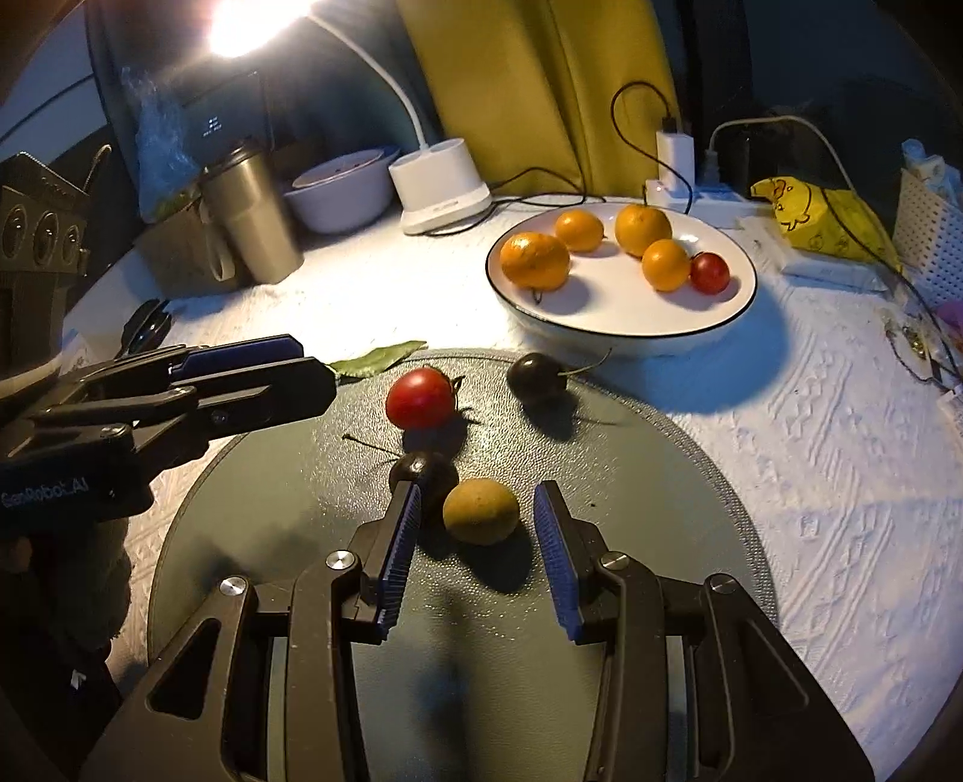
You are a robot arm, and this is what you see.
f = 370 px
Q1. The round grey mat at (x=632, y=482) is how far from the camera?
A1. Seen from the camera, the round grey mat lies at a depth of 14.0 centimeters.

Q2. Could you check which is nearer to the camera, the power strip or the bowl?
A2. Checking the power strip against the bowl, the one with less depth is the power strip.

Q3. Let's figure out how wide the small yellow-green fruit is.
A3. Side to side, the width of the small yellow-green fruit is about 2.8 centimeters.

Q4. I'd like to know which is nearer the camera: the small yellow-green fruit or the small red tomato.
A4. Of the two, the small yellow-green fruit and the small red tomato, the one nearest the camera is the small yellow-green fruit.

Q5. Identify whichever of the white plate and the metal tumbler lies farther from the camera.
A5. Looking at the white plate and the metal tumbler, the one further back is the metal tumbler.

